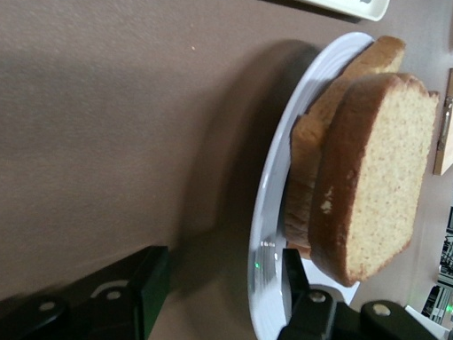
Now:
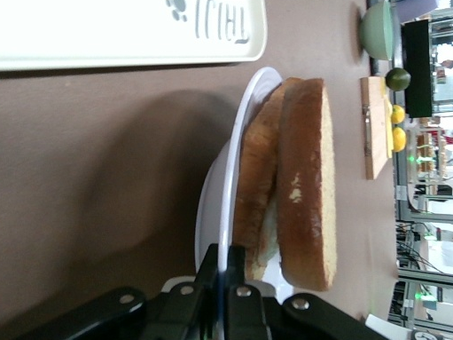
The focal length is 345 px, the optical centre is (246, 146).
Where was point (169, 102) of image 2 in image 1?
[303, 43]
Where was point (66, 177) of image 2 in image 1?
[224, 86]
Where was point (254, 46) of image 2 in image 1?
[376, 7]
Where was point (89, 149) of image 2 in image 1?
[242, 67]
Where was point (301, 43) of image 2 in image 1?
[410, 16]
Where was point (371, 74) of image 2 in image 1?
out of view
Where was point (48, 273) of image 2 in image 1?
[199, 166]
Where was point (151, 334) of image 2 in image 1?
on the gripper
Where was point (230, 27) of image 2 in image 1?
out of view
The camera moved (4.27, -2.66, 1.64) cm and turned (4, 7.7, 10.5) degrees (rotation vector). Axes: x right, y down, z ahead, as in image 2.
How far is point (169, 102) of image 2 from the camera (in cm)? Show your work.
Match in image 1: (303, 43)
Lens distortion: small
Corrected for the turn = (303, 43) rotated by (-4, -7.7, -10.5) degrees = (239, 65)
Shift in x = 239 − 169 = 70 px
Pixels from centre = 239 − 246 = -7 px
Depth = (focal length × move right − pixels from centre × move ahead) ÷ shift = (345 × 4.27 − (-7) × 1.64) ÷ 70 = (1473.15 − (-11.48)) ÷ 70 = 1484.63 ÷ 70 = 21.2 cm
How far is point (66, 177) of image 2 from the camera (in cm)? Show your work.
Match in image 1: (224, 86)
Lens distortion: small
Corrected for the turn = (224, 86) rotated by (-4, -7.7, -10.5) degrees = (169, 119)
Shift in x = 169 − 66 = 103 px
Pixels from centre = 169 − 246 = -77 px
Depth = (focal length × move right − pixels from centre × move ahead) ÷ shift = (345 × 4.27 − (-77) × 1.64) ÷ 103 = (1473.15 − (-126.28)) ÷ 103 = 1599.43 ÷ 103 = 15.5 cm
